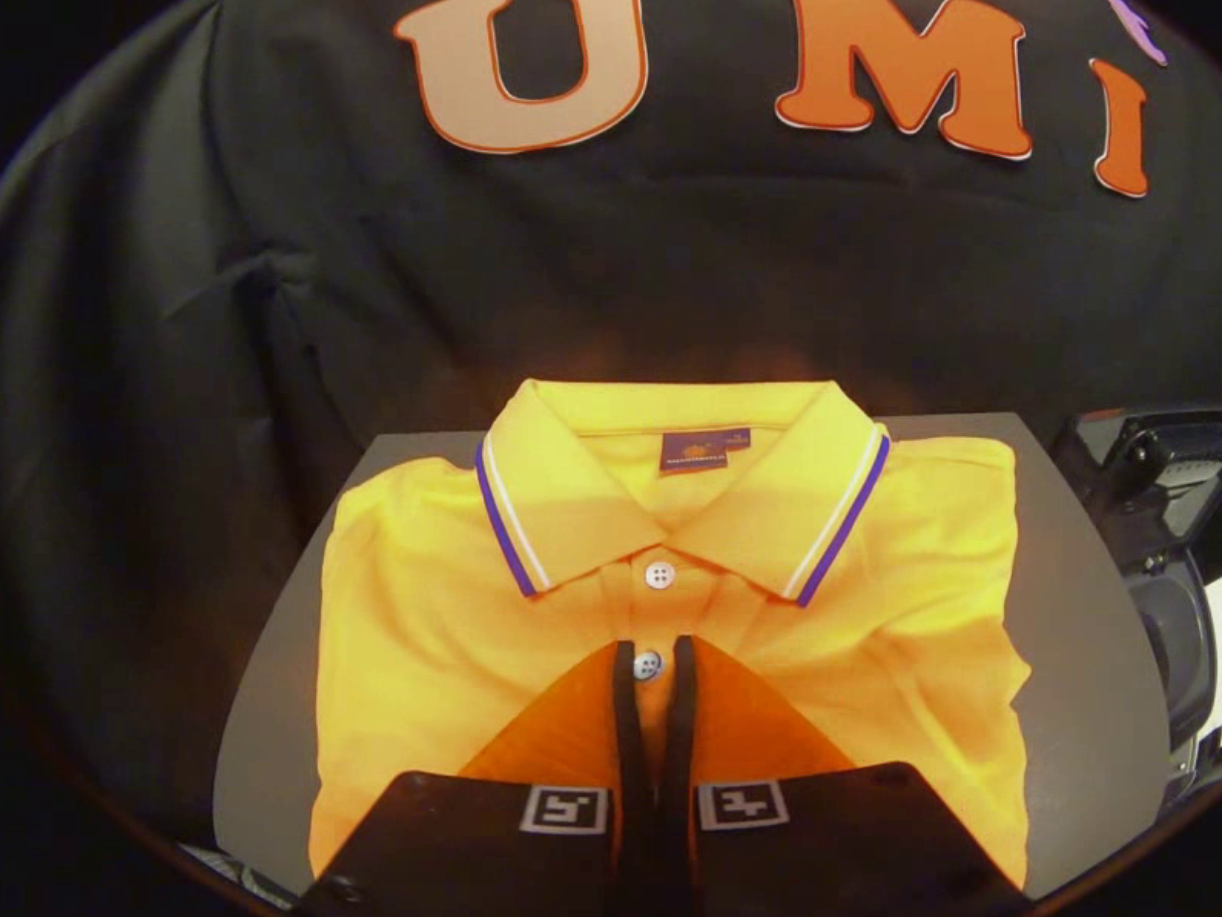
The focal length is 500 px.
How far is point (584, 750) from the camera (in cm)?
8.3
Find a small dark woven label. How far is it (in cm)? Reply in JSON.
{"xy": [705, 449], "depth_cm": 22.6}
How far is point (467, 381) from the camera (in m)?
0.704
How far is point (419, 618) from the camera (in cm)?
15.7
